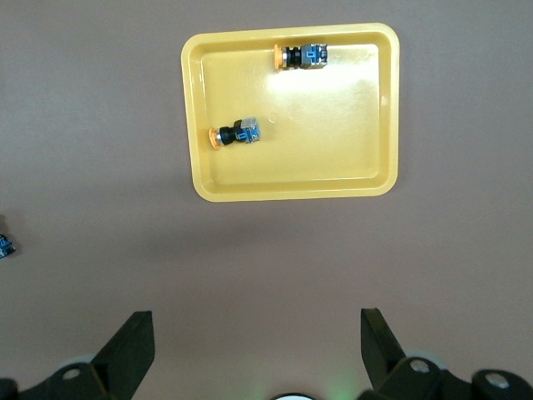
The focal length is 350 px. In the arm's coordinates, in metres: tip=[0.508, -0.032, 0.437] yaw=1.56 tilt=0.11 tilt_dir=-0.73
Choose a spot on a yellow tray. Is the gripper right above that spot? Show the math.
Yellow tray: at (327, 145)
Spot straight below the gripper: (289, 172)
Error right in the picture ≈ 0.063 m
Error up in the picture ≈ 0.047 m
Picture right, in the arm's axes = (cos(yaw), sin(yaw)) = (cos(1.56), sin(1.56)) = (0.011, 1.000)
Picture up, in the arm's axes = (-sin(yaw), cos(yaw)) = (-1.000, 0.011)
Move = error right * picture right + error up * picture up = 0.063 * (0.011, 1.000) + 0.047 * (-1.000, 0.011) = (-0.046, 0.064) m
Target = tip + move = (0.508, -0.032) + (-0.046, 0.064) = (0.462, 0.032) m
Length of the move = sqrt((-0.046)^2 + 0.064^2) = 0.079 m
Lined up (within 0.02 m)? 0.079 >= 0.02, so no
